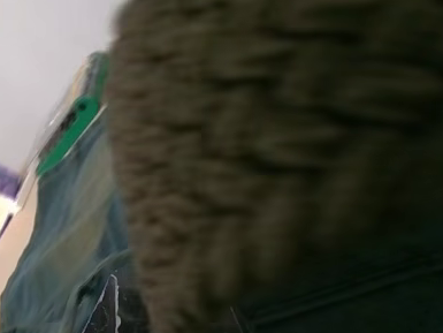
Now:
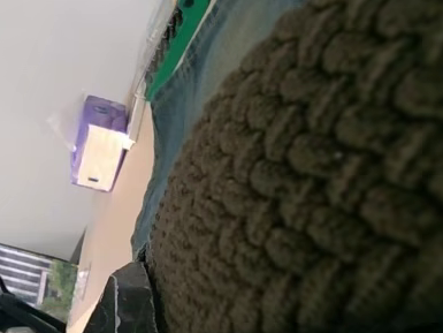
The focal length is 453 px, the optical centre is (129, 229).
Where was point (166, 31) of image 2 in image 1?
[61, 124]
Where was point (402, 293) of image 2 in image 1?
on the gripper
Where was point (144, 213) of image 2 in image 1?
[16, 274]
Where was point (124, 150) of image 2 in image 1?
[10, 214]
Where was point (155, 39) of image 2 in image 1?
[52, 128]
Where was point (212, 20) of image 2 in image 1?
[96, 127]
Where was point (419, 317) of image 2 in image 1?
on the gripper
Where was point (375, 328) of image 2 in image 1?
on the gripper
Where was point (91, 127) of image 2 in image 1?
out of view
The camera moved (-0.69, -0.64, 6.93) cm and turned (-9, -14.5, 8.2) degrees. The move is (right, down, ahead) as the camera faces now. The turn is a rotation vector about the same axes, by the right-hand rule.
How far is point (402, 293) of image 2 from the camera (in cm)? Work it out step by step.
In image 1: it moves with the camera, so can't triangulate
Depth ≈ 5.1 cm
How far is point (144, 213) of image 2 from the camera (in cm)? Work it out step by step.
In image 1: (16, 274)
Lens distortion: small
Without the rotation = (16, 274) rotated by (9, 14.5, -8.2) degrees = (135, 209)
Shift in x = 135 - 144 = -9 px, too small to triangulate
Depth ≈ 43.2 cm
